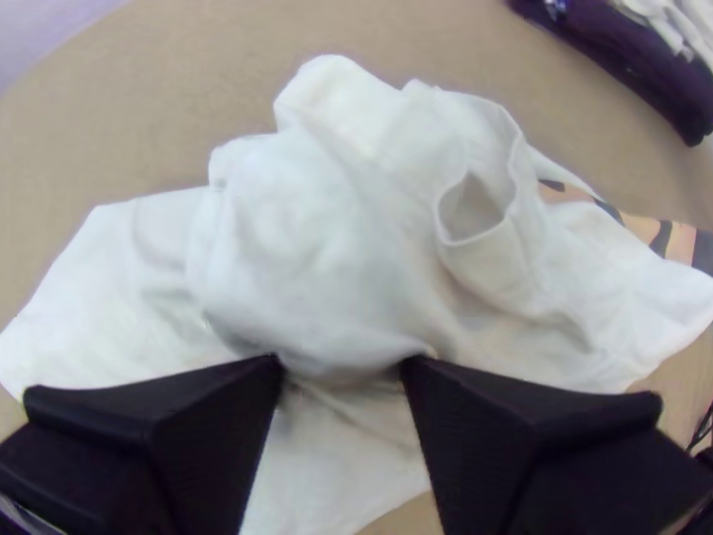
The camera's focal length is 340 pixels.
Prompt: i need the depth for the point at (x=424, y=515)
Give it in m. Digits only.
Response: 0.175

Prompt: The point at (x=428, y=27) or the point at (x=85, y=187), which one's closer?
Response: point at (x=85, y=187)

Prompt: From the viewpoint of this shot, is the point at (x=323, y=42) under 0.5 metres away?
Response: Yes.

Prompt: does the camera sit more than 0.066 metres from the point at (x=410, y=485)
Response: Yes.

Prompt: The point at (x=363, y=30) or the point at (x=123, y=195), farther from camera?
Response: point at (x=363, y=30)

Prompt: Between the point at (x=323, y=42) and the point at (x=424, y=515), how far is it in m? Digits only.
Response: 0.356

